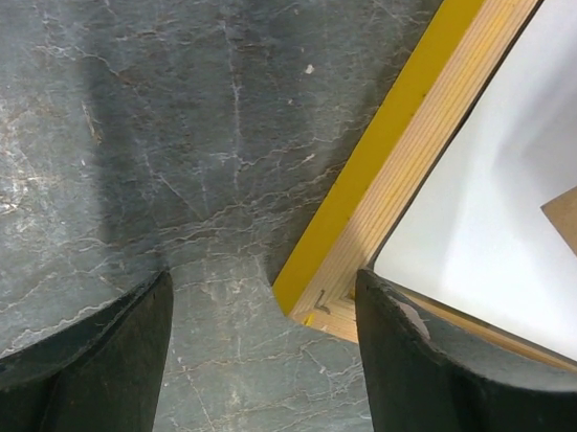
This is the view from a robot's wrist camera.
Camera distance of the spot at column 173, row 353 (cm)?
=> 16.0 cm
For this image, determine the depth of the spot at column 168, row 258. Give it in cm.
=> 14.6 cm
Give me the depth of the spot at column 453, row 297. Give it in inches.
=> 7.2 in
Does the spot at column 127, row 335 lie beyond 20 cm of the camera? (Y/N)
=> N
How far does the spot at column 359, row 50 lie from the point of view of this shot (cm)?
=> 13.7 cm
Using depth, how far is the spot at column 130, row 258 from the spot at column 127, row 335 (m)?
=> 0.048 m
